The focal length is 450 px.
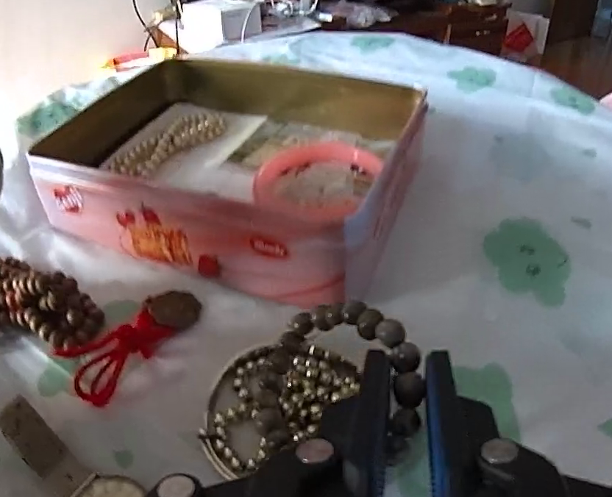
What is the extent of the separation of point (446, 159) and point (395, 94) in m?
0.05

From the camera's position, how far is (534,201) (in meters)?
0.24

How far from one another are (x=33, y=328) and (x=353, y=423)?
0.16 metres

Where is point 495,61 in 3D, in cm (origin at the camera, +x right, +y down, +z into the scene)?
(18.8, -19.6, 40.7)

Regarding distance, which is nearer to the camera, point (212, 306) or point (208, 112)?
point (212, 306)

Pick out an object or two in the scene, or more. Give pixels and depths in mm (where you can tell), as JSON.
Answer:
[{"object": "wooden-bead mala", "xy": [20, 299], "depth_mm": 175}, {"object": "dark bead bracelet", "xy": [372, 331]}]

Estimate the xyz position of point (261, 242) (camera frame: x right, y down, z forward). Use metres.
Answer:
(-0.018, -0.002, 0.176)

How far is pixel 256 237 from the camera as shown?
0.576 feet

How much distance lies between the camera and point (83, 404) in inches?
6.22

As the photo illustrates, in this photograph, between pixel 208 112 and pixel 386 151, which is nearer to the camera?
pixel 386 151

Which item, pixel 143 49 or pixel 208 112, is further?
pixel 143 49

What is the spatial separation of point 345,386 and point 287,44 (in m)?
0.38

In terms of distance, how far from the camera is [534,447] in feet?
0.43

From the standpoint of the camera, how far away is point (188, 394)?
0.16m

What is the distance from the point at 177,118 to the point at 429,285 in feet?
0.75

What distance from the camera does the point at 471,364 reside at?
0.537ft

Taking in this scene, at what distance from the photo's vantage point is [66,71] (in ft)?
4.24

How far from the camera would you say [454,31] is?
160.2 cm
